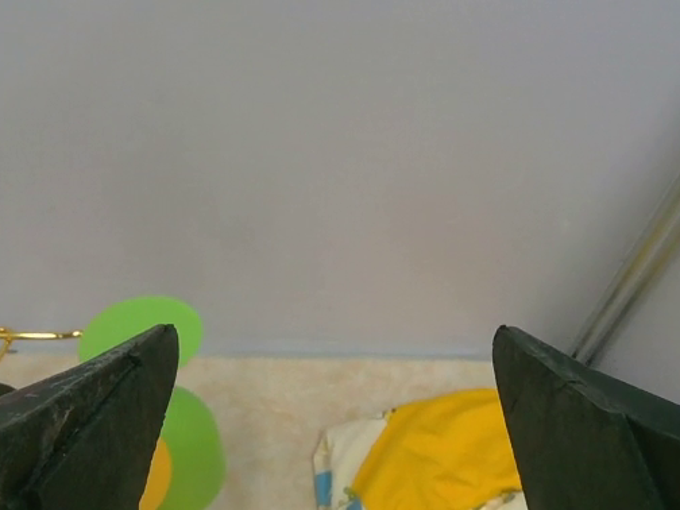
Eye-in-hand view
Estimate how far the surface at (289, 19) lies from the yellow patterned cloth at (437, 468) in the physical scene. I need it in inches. The distance is about 17.0 inches.
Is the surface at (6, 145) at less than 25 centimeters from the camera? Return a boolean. False
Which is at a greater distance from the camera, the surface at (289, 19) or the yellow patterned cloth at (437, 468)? It would be the yellow patterned cloth at (437, 468).
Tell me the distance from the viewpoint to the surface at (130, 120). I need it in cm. The depth is 47.8 centimeters.
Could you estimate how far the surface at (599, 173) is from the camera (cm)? 54.4 centimeters or so.
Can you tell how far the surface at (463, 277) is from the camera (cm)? Looks like 62.8 centimeters.
